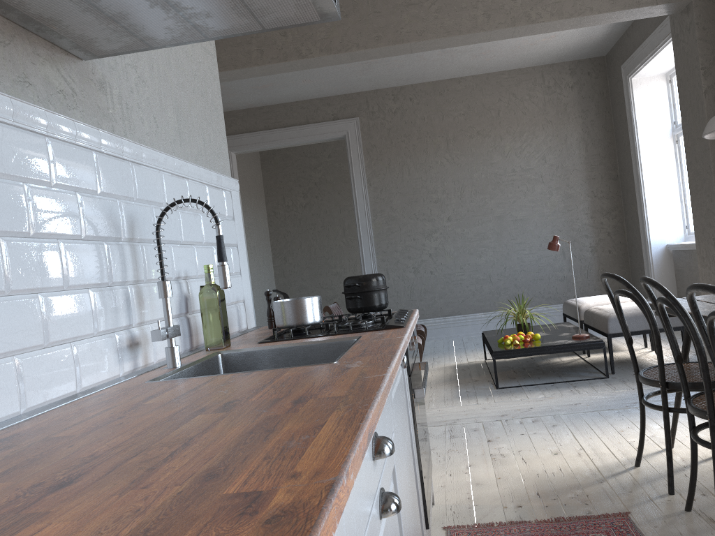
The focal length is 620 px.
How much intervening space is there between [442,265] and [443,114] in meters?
1.92

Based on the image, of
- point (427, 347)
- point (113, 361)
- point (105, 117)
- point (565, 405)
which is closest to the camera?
point (113, 361)

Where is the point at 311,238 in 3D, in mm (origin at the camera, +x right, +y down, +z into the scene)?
(-1237, -502, 10462)

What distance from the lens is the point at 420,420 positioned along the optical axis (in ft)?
7.27

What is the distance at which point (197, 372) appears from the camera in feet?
5.76

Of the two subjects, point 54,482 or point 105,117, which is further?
point 105,117

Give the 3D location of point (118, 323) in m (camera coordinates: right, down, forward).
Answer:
(-0.70, 0.15, 1.62)

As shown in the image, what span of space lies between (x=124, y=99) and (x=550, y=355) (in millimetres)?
4872

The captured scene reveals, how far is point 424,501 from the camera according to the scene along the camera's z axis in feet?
6.58

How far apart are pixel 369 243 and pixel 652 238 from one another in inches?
132

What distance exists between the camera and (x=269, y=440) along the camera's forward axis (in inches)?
32.6

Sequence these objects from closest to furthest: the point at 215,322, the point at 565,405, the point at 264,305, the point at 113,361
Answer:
the point at 113,361, the point at 215,322, the point at 565,405, the point at 264,305

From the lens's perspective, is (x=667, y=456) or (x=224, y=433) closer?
(x=224, y=433)

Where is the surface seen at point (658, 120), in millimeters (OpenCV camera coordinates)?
(3021, -1625, 6805)

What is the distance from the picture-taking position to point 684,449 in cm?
299

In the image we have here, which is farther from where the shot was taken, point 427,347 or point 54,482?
point 427,347

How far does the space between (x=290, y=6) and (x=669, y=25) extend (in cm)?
519

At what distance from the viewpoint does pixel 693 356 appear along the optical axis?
5117mm

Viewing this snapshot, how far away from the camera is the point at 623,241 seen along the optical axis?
7.71m

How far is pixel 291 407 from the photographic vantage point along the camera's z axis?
102 centimetres

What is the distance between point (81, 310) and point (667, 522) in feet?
6.91

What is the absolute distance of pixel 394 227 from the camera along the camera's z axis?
797cm

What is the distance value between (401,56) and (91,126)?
5.62 m
